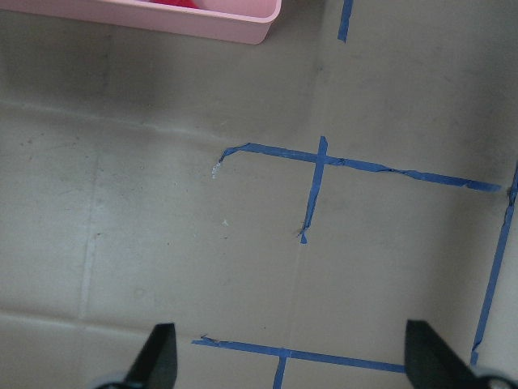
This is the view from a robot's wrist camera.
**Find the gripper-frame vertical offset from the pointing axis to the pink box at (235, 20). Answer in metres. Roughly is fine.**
0.19 metres up

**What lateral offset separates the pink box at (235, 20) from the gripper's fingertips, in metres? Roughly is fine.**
0.03 metres left

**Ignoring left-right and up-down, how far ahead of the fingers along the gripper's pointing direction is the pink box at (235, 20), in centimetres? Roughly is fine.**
about 19 centimetres

